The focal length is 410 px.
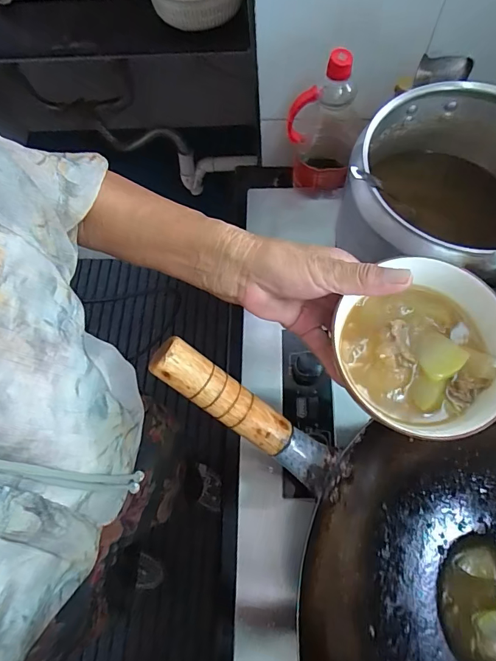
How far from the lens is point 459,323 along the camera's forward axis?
30.7cm

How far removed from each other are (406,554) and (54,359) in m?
0.395

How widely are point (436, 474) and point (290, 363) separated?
0.235 metres

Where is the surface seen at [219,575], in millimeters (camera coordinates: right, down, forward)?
(-74, 641, 1135)

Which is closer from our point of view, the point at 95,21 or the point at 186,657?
the point at 95,21

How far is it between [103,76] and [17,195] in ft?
4.633

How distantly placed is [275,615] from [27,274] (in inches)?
30.55

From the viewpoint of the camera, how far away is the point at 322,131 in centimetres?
71.9

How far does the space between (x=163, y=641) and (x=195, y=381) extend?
3.772 ft

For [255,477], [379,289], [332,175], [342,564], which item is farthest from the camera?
[255,477]

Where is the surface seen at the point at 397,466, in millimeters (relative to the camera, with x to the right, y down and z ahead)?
(157, 140, 435)

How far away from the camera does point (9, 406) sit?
0.245 m

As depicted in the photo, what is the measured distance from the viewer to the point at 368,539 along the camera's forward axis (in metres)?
0.423

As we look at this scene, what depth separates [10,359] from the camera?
0.247 metres

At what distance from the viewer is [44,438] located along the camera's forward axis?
26.7 cm

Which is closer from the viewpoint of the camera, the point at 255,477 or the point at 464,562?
the point at 464,562

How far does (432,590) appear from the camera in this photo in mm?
438

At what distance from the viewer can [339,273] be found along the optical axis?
0.924 feet

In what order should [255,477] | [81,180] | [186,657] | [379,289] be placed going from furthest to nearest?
[186,657] > [255,477] > [81,180] > [379,289]

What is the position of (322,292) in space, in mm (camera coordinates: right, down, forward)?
(53, -28, 291)

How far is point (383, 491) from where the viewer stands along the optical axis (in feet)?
1.424

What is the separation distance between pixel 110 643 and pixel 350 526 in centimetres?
109.0
